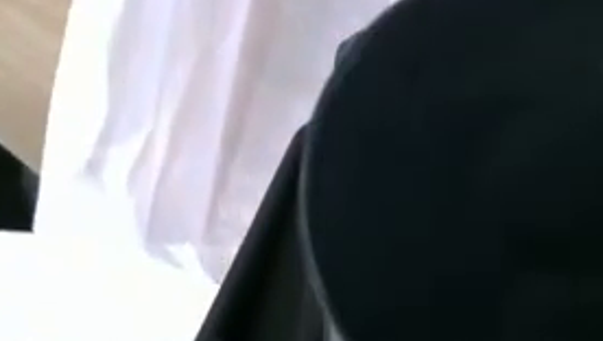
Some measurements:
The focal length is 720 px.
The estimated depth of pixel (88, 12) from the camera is 0.369 m.
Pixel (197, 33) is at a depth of 0.384 m.
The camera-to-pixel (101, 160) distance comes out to 0.384 m.
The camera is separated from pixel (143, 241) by 0.400 m.
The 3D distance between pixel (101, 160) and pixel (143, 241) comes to 0.050 m.
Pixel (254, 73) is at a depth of 0.405 m.
